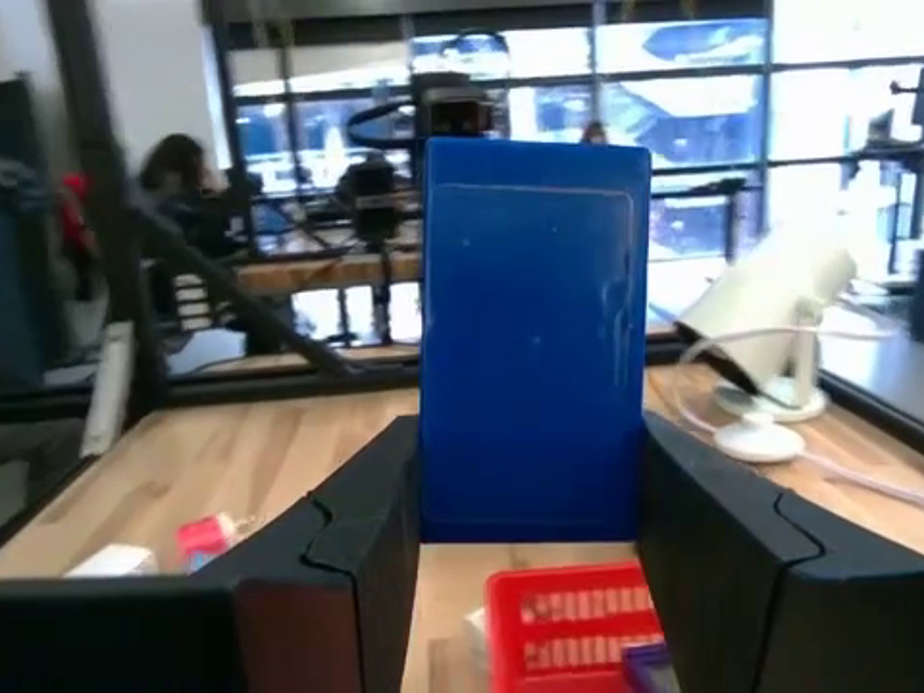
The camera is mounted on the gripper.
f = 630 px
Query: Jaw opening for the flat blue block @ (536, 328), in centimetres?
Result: 3.5 cm, roughly.
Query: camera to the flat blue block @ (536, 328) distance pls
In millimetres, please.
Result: Maybe 100 mm.
